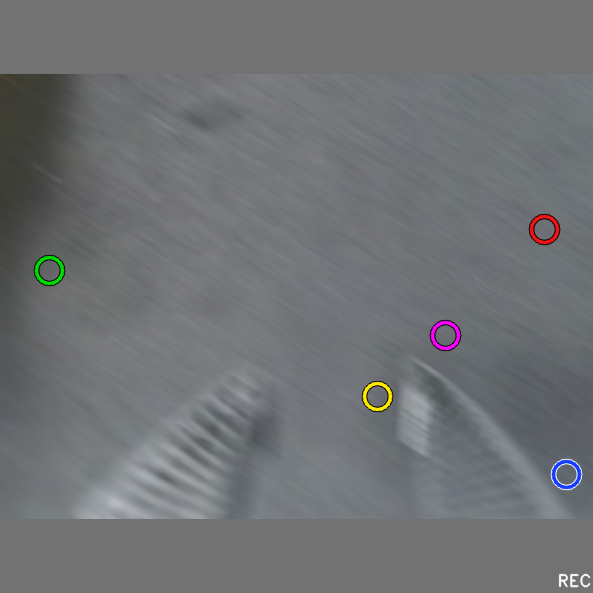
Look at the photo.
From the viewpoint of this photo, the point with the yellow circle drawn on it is 0.180 m away.
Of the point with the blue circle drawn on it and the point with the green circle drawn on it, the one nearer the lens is the point with the blue circle drawn on it.
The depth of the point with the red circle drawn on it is 0.190 m.
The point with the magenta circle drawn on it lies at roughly 0.183 m from the camera.
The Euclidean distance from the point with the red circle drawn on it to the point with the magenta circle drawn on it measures 0.051 m.
